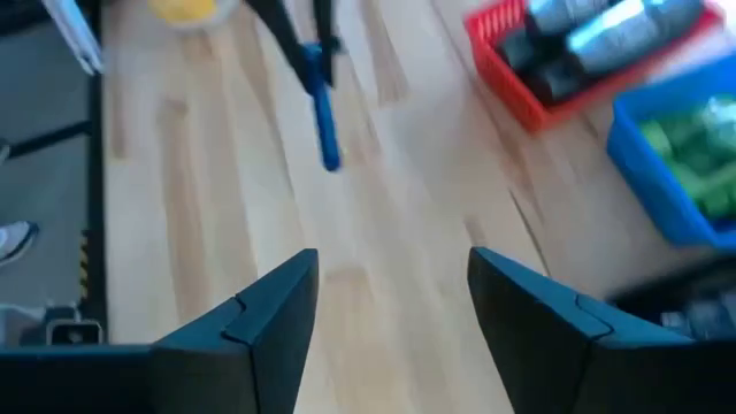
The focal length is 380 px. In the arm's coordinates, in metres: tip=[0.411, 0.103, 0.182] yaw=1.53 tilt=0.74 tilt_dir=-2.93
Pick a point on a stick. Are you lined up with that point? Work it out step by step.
Stick: at (321, 109)
Spot straight below the gripper: (436, 316)
Offset right in the image ≈ -0.052 m
Offset up in the image ≈ 0.106 m
Image right, in the arm's axes = (cos(yaw), sin(yaw)) = (cos(1.53), sin(1.53)) = (0.041, 0.999)
Image up, in the arm's axes = (-sin(yaw), cos(yaw)) = (-0.999, 0.041)
Move = offset right * image right + offset up * image up = -0.052 * (0.041, 0.999) + 0.106 * (-0.999, 0.041) = (-0.108, -0.048) m
Target = tip + move = (0.411, 0.103) + (-0.108, -0.048) = (0.303, 0.055) m
Length of the move = sqrt((-0.108)^2 + (-0.048)^2) = 0.118 m
Lined up (within 0.02 m)? 0.118 >= 0.02, so no
